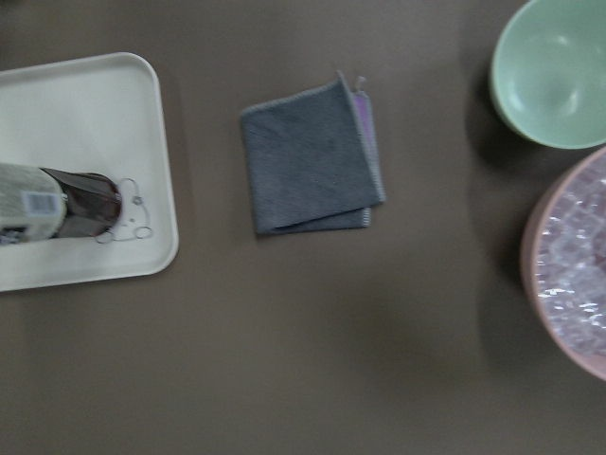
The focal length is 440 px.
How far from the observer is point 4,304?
0.466 metres

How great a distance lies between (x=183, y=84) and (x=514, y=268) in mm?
376

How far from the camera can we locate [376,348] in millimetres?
442

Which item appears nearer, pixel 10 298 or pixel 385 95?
pixel 385 95

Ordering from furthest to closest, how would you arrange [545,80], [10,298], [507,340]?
[10,298], [507,340], [545,80]

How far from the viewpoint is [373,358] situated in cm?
44.2

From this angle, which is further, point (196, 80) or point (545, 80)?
point (196, 80)

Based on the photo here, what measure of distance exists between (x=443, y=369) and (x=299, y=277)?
0.560ft

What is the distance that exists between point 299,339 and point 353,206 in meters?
0.147

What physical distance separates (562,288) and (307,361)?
246 millimetres

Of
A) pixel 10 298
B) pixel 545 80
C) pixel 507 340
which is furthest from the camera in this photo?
pixel 10 298

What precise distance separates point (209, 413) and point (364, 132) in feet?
1.077

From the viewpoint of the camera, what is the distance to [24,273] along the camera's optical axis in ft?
1.513

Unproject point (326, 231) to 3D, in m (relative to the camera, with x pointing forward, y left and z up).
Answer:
(0.438, -0.022, -0.006)

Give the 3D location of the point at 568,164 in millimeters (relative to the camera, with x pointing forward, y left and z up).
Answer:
(419, -253, 59)

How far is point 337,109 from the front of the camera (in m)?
0.424

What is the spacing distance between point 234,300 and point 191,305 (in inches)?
1.78

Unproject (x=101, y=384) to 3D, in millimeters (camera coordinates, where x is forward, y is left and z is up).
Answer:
(464, 215, -168)

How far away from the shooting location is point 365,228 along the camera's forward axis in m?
0.435

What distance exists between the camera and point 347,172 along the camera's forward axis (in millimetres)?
424

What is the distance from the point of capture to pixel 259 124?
43.0 cm

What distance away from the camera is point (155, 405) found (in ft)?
1.512
